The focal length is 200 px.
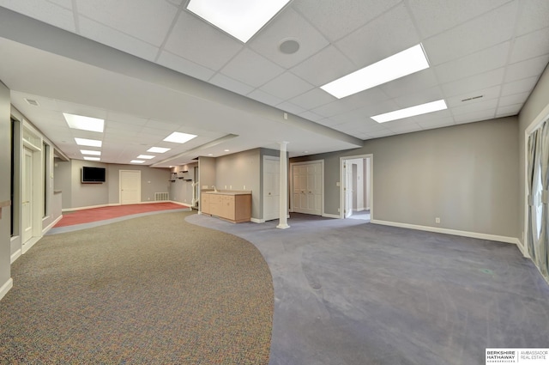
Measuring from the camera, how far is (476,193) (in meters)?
4.51

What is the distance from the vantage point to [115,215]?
8055 millimetres

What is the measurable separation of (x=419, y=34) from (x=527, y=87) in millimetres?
2422

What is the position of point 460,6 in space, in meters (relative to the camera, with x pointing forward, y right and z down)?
(1.62, 1.47, -1.39)

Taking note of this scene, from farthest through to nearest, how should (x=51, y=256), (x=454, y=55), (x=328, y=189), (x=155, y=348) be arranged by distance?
(x=328, y=189), (x=51, y=256), (x=454, y=55), (x=155, y=348)

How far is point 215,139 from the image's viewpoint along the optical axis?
5.95 meters

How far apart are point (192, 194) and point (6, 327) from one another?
30.7ft

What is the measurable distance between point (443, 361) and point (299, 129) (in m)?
3.80

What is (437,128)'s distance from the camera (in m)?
5.02

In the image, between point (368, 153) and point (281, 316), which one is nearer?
point (281, 316)

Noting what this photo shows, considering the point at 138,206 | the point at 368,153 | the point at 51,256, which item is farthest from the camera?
the point at 138,206

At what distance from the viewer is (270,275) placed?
2.73m

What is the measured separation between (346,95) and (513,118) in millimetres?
3734

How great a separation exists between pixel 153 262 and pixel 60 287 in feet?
3.32

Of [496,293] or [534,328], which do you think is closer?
[534,328]

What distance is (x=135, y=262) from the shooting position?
3.20 metres

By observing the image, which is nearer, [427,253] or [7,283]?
[7,283]

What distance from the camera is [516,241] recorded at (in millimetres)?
3971

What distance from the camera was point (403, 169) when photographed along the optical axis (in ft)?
18.4

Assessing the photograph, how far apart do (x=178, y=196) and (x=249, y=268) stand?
11.0 meters

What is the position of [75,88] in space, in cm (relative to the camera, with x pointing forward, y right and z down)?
(244, -238, -113)

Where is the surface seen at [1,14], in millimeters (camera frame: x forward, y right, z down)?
(1648, -2207, -1358)

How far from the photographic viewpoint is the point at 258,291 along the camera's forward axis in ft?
7.59
